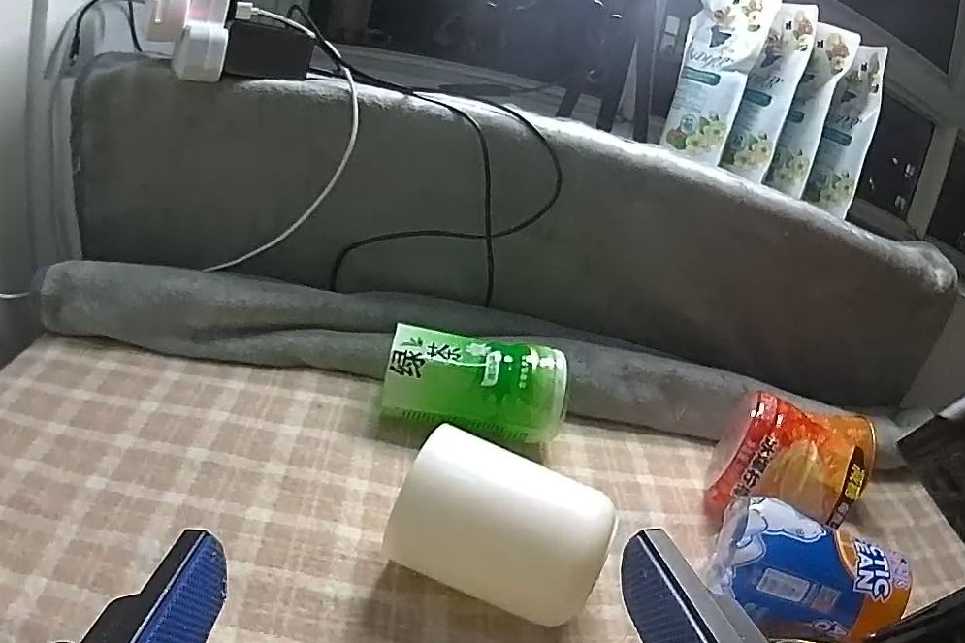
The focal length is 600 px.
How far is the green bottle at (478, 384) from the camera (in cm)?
37.3
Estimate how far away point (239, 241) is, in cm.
43.0
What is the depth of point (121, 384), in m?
0.366
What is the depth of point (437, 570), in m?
0.260
